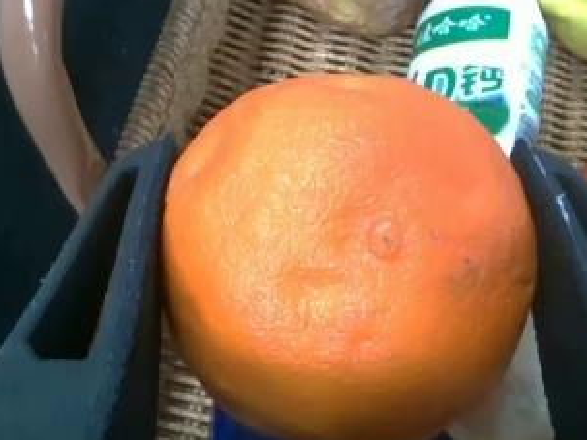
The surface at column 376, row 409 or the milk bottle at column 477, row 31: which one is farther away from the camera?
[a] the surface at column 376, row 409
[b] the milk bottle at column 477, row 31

[b] the milk bottle at column 477, row 31

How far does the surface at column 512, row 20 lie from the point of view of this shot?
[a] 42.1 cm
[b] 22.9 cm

[b] 22.9 cm

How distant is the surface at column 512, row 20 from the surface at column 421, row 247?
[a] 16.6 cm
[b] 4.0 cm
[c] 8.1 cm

[a] 16.6 cm

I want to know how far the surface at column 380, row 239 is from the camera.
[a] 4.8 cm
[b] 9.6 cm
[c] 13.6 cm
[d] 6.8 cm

[b] 9.6 cm

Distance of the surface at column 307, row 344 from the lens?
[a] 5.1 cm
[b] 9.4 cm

[b] 9.4 cm

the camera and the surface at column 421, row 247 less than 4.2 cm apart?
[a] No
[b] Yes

[a] No

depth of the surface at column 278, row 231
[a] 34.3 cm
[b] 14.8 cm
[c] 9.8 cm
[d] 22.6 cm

[c] 9.8 cm

